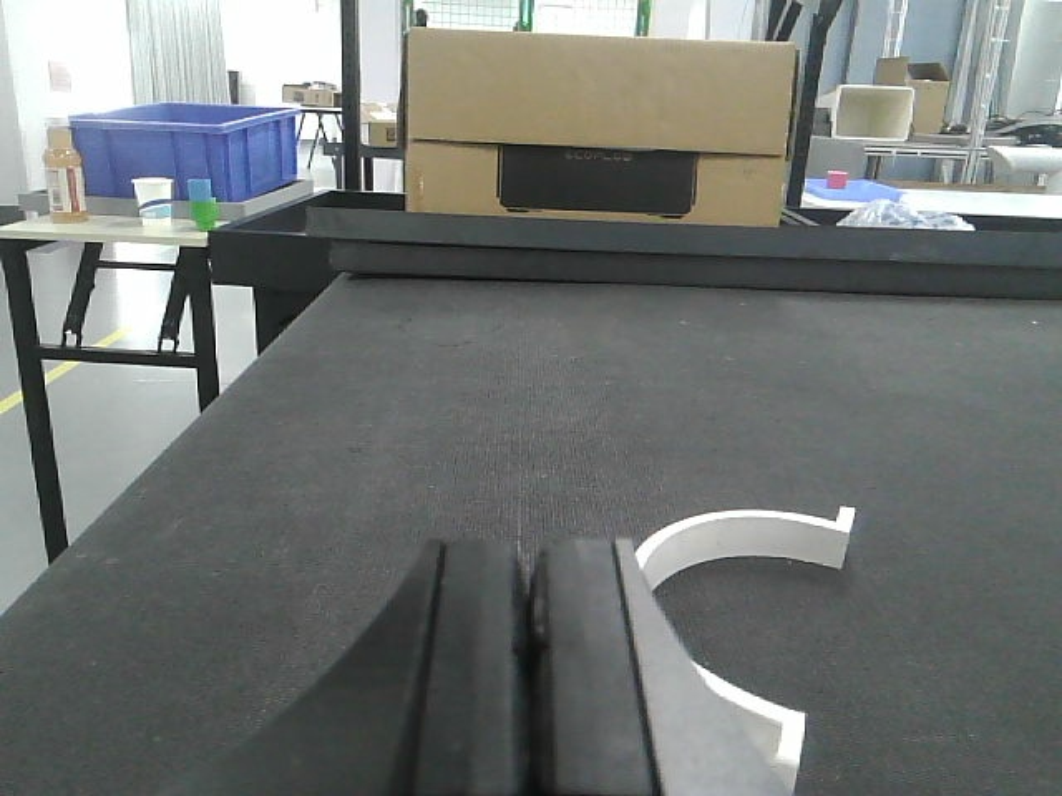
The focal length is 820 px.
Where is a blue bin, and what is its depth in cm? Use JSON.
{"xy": [234, 145], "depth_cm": 159.4}
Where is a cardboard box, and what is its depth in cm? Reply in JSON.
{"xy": [525, 123], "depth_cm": 100.6}
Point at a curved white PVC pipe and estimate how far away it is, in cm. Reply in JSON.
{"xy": [720, 534], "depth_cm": 42.5}
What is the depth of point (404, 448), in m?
0.552
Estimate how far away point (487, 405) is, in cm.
63.1
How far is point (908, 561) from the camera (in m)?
0.437
